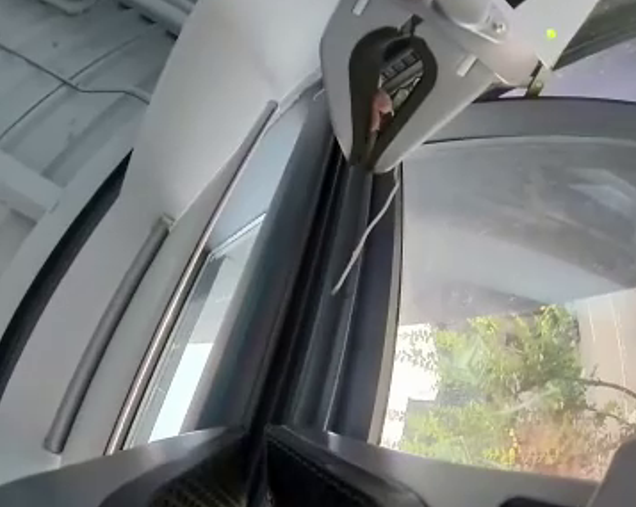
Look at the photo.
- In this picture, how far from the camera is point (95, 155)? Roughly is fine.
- ~75 cm
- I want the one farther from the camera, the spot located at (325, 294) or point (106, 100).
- point (106, 100)
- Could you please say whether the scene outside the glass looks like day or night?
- It looks like daytime, as the view outside is brightly lit.
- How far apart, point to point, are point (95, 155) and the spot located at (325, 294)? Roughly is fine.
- ~106 cm
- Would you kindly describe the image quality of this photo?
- The photo is somewhat soft and blurry, with very bright patches where daylight comes through the glass.
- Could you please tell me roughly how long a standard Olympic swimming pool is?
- A standard Olympic swimming pool is 50 meters long.
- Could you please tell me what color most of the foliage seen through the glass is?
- Mostly green
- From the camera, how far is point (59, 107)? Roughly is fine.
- ~84 cm
